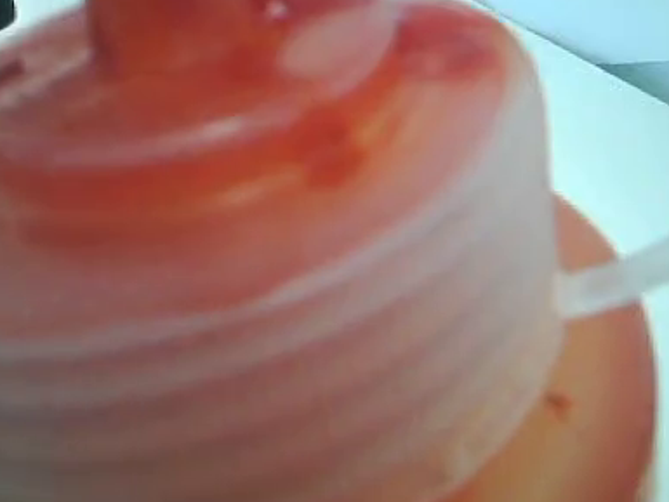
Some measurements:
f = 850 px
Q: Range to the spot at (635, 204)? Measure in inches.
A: Looks like 12.5 in.
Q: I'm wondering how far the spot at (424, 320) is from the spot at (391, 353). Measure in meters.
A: Somewhere around 0.017 m.
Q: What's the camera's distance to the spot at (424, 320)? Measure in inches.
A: Estimated at 11.4 in.
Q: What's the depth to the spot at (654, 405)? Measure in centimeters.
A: 24.8 cm.
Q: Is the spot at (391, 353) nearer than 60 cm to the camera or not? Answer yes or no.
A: Yes.
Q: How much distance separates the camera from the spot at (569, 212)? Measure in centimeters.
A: Its depth is about 32.0 cm.
